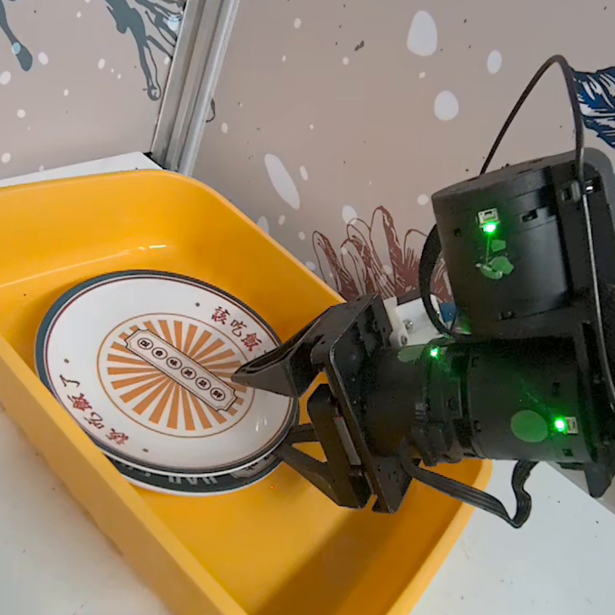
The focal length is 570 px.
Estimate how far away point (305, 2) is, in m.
0.561
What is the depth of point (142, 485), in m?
0.333
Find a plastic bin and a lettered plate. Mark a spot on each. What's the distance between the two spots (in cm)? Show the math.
Plastic bin: at (290, 582), depth ≈ 34.6 cm
Lettered plate: at (143, 346), depth ≈ 41.2 cm
Offset in the image plane ≈ 17.1 cm
Depth offset = 41.2 - 34.6 = 6.6 cm
Total distance = √(offset in the image plane² + depth offset²) = √(17.1² + 6.6²) = 18.3 cm
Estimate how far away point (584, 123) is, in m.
0.471
